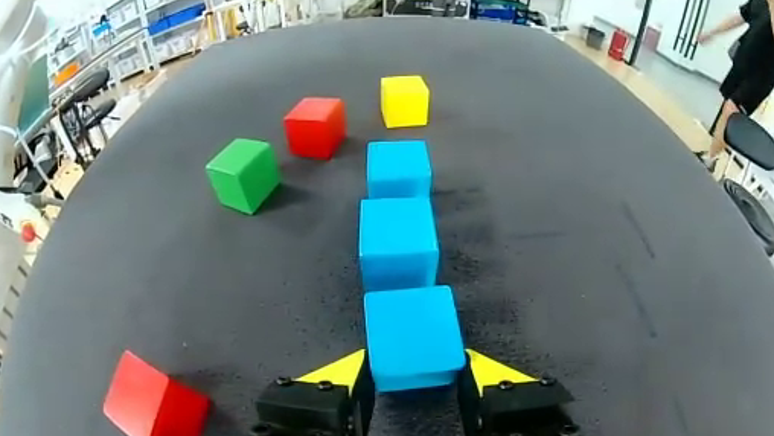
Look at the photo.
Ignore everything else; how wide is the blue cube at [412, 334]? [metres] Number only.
0.03
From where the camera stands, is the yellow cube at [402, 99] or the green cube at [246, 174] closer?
green cube
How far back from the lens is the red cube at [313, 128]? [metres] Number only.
0.18
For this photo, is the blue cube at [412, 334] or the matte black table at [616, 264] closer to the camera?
blue cube
